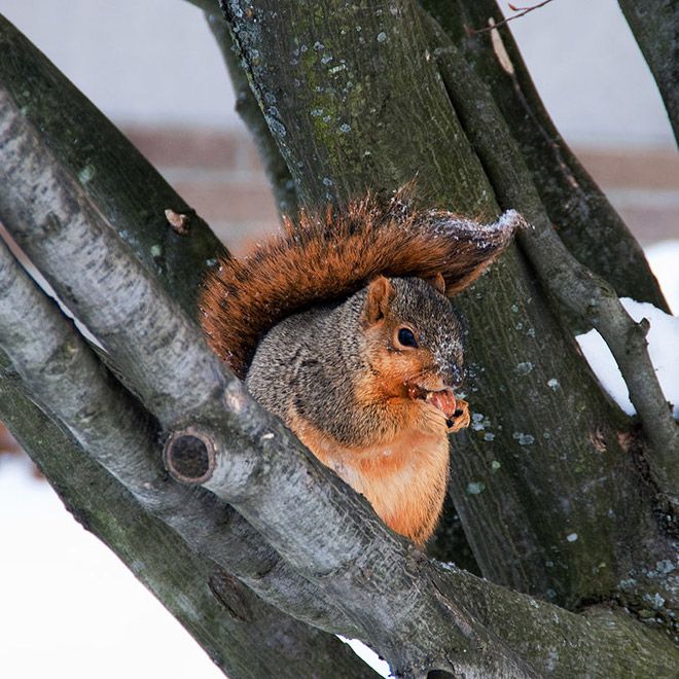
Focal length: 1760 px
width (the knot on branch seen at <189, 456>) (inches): 1
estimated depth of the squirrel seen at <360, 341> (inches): 43
